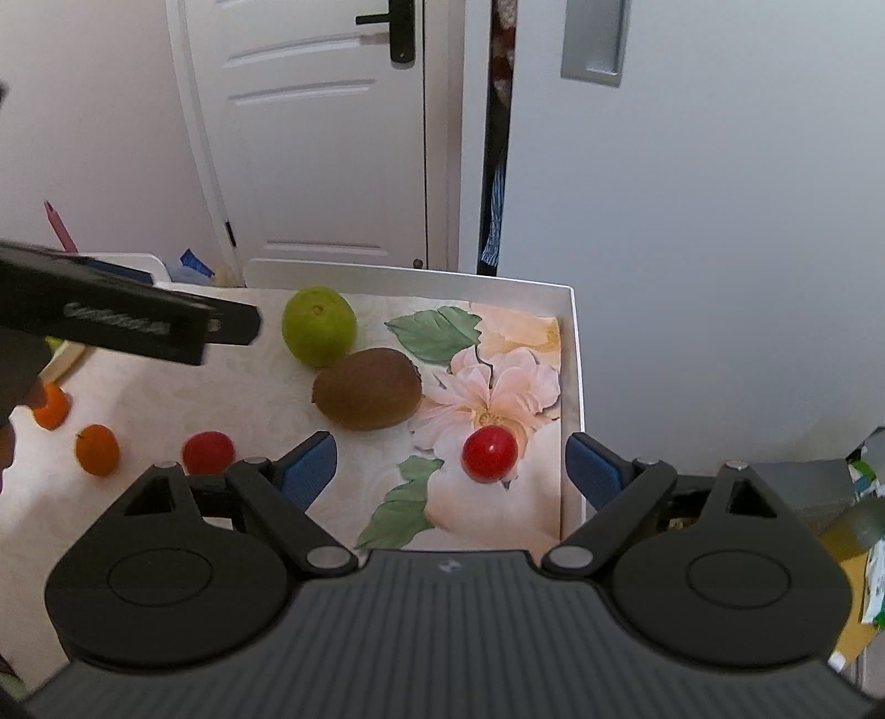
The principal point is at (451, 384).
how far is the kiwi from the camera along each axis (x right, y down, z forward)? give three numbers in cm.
(-4.4, 2.6, 23.4)

